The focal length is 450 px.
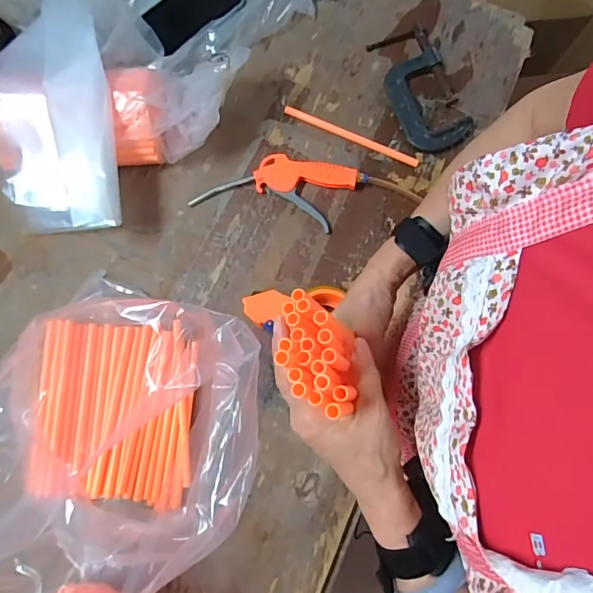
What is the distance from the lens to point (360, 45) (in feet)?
2.163

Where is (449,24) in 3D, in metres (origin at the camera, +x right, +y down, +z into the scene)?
(0.228, -0.404, 0.656)

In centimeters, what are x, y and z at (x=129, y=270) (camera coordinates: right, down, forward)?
(-22.7, -3.6, 62.2)

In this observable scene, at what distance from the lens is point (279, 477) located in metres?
0.583

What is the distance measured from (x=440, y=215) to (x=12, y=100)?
1.771 ft

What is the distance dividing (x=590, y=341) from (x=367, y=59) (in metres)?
0.589

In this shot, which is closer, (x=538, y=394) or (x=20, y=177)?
(x=538, y=394)

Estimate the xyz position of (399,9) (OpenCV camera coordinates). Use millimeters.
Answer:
(155, -429, 662)

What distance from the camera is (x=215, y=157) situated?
645 millimetres

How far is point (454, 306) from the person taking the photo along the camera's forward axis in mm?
291

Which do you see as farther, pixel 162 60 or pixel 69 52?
pixel 162 60

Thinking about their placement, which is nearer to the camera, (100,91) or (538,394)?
(538,394)

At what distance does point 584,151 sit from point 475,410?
143 millimetres

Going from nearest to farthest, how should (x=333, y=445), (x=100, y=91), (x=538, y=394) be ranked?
(x=538, y=394) → (x=333, y=445) → (x=100, y=91)

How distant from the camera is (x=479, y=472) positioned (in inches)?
9.10

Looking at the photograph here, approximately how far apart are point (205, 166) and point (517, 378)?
0.532 meters

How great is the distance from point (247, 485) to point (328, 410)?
0.208 m

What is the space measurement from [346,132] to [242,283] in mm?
263

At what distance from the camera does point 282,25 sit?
25.68 inches

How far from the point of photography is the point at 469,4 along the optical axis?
0.664 m

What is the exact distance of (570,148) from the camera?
223mm

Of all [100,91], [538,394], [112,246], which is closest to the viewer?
[538,394]

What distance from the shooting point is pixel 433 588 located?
313 mm
